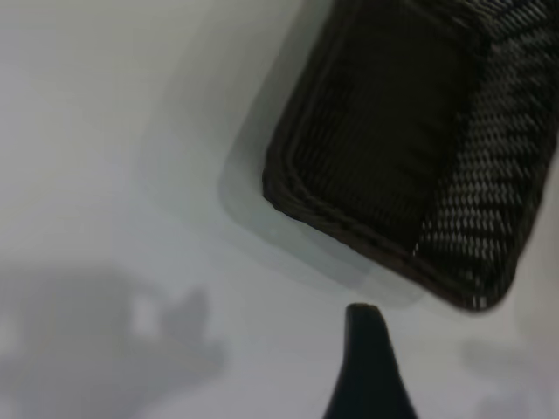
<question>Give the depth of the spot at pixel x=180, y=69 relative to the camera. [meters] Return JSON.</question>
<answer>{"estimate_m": 0.430}</answer>
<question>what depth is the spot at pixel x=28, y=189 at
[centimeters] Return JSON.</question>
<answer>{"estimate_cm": 38.1}</answer>
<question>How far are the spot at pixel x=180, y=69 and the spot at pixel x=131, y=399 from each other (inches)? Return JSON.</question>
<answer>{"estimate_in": 9.9}</answer>
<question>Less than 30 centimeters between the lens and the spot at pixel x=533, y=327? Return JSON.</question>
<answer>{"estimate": false}</answer>
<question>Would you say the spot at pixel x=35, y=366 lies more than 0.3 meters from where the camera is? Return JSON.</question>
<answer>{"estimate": true}</answer>
